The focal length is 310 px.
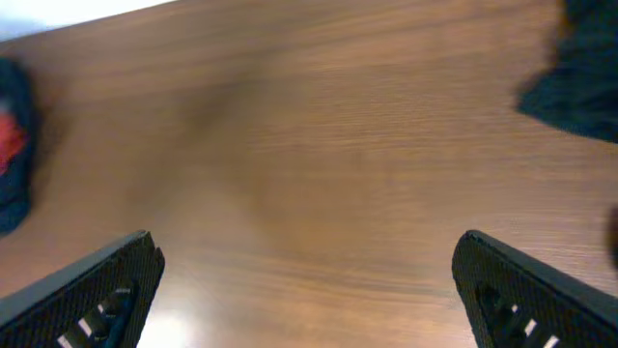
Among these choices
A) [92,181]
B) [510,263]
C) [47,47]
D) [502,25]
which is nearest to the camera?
[510,263]

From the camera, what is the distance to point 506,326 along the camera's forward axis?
8.0cm

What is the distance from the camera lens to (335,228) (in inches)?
14.80

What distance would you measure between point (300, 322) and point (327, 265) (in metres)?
0.076

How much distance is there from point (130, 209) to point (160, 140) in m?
0.116

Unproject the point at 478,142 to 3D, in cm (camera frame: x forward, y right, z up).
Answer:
(33.9, 18.7, 3.3)

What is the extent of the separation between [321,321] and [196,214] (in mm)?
220

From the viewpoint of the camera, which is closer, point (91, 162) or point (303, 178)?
point (303, 178)

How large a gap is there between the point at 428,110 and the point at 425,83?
0.108 feet

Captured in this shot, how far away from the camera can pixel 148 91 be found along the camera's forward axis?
0.501 metres

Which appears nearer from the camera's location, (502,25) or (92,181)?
(502,25)

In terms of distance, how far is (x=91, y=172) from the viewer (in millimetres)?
519

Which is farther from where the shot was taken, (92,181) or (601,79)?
(92,181)

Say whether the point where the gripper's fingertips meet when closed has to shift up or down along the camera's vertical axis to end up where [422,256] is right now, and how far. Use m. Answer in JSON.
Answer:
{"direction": "down", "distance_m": 0.057}

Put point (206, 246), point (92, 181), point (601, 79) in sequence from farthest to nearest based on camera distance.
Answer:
point (92, 181) → point (206, 246) → point (601, 79)

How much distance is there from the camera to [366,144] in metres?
0.378

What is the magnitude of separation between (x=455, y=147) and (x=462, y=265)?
0.284 meters

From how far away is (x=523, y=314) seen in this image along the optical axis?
0.220ft

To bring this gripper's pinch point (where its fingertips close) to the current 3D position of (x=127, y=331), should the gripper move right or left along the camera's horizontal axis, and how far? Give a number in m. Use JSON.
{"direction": "left", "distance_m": 0.047}

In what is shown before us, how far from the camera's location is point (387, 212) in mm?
359

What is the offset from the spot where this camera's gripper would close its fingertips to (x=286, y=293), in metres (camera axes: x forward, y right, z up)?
(0.290, -0.024, -0.113)

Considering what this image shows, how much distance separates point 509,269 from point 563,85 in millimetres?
344

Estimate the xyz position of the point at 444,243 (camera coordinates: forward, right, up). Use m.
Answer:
(0.336, 0.149, -0.076)

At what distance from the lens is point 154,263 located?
0.094 metres

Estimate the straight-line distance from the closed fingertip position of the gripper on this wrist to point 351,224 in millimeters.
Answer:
282

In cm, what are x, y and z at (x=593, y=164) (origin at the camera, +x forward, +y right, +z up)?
(30.3, 28.1, 0.8)

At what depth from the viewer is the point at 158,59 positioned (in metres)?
0.503
